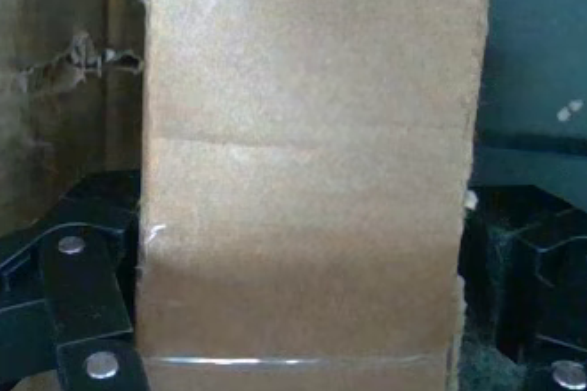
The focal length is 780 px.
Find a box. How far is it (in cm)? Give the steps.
Position in the image: (312, 50)
Opposite edges: (144, 86), (477, 97)
Size in pixels = √((477 − 144)² + (97 − 86)²) = 333 px
Real size ≈ 5.2 cm
Depth = focal length × real size / size in pixels = 780 × 5.2 / 333 = 12.2 cm
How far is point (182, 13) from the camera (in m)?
0.119
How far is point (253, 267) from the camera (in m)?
0.126
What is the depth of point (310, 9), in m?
0.118
